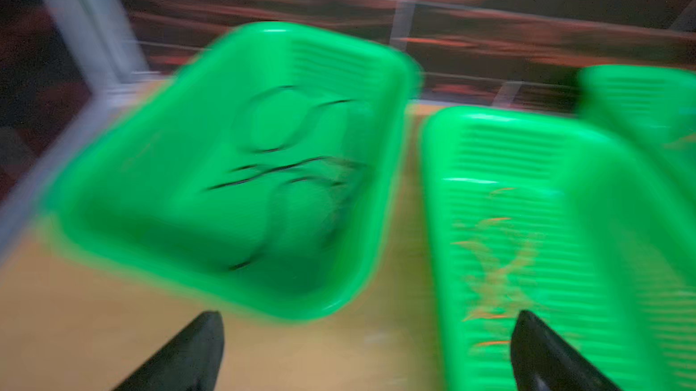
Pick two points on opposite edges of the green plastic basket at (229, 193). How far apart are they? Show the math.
Physical size ≈ 26.2 cm
Edge pixels: (118, 125), (389, 196)
Size in pixels = sqrt((389 - 118)^2 + (196 - 125)^2) = 280 px
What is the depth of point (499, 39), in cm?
48.9
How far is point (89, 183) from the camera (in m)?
0.242
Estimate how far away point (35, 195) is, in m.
0.385
